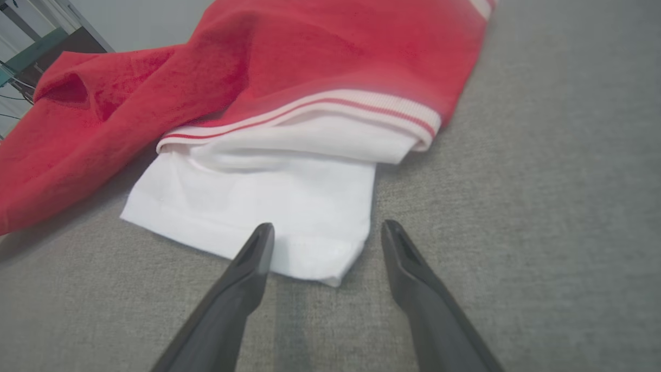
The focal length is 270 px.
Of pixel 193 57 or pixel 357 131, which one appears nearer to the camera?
pixel 357 131

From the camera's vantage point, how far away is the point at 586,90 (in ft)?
0.339

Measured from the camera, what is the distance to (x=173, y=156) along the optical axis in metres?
0.143

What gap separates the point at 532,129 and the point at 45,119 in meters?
0.308

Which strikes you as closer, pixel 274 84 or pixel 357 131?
pixel 357 131

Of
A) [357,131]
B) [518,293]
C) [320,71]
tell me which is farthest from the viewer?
[320,71]

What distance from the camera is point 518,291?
0.078m

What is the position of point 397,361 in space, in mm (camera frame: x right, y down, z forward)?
(20, 52, 79)

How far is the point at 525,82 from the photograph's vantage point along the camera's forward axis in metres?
0.115

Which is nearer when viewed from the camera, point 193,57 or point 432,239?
point 432,239

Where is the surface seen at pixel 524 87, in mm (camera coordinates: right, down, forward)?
(83, -42, 114)

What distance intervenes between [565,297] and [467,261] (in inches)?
1.02

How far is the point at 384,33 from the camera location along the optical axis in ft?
0.436

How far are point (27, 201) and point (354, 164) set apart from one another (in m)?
0.210

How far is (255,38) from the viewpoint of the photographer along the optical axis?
0.136m

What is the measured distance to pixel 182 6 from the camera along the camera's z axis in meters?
0.587

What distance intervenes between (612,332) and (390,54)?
0.427 feet

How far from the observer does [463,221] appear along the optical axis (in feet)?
0.303

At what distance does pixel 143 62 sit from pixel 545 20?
0.254 metres

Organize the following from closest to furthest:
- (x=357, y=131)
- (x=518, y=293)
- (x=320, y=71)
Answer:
(x=518, y=293), (x=357, y=131), (x=320, y=71)

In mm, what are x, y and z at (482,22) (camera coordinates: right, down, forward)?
(75, -81, 131)

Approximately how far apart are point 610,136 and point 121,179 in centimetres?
26.5

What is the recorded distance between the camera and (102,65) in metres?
0.185
